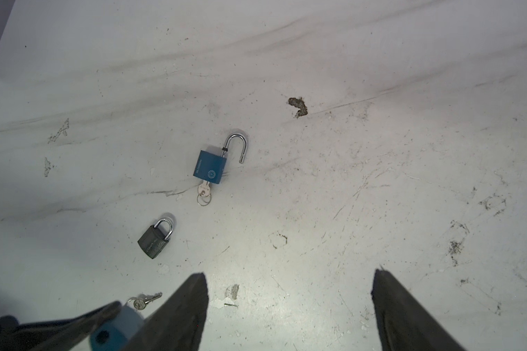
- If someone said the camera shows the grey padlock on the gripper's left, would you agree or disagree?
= agree
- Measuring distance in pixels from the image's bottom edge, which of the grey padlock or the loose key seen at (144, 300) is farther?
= the grey padlock
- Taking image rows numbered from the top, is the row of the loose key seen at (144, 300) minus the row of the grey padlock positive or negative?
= positive
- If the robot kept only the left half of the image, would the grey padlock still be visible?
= yes
